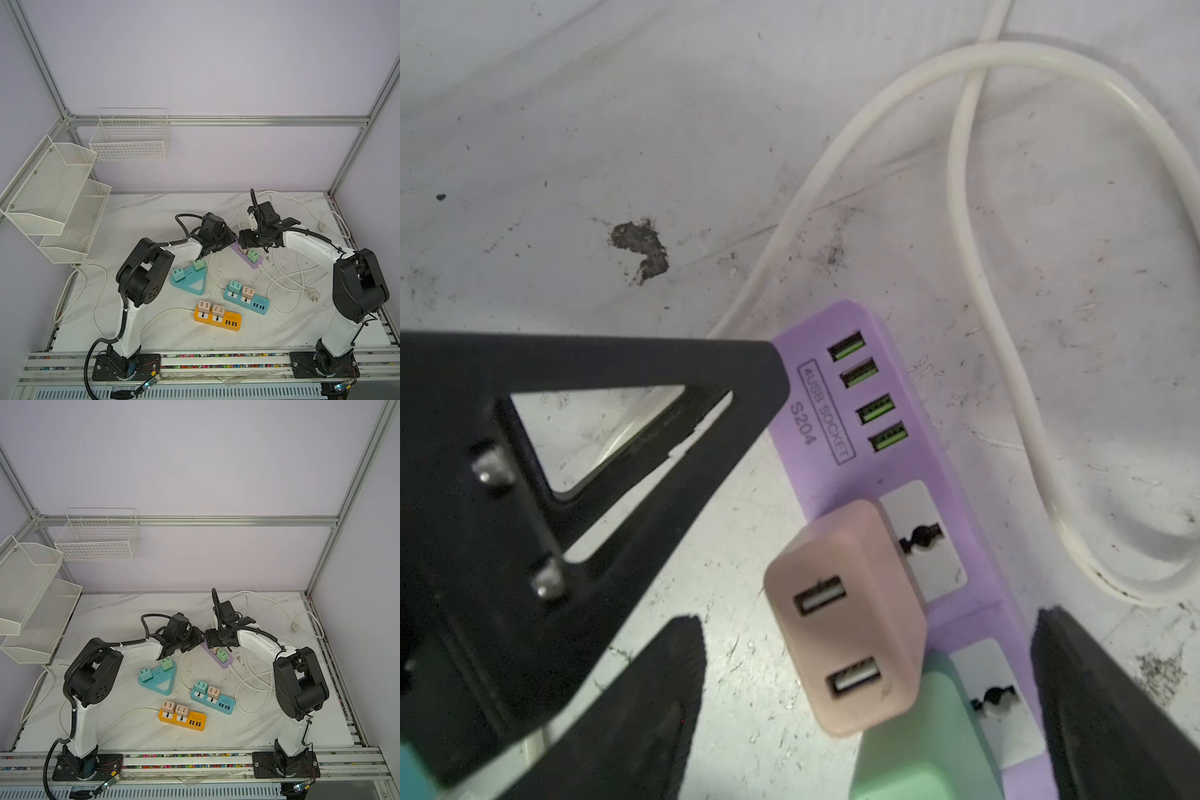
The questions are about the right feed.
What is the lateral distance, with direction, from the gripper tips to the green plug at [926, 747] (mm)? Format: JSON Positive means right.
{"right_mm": 15}
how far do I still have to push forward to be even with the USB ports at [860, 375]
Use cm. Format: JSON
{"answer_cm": 7.9}
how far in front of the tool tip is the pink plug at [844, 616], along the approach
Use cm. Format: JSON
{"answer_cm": 1.3}
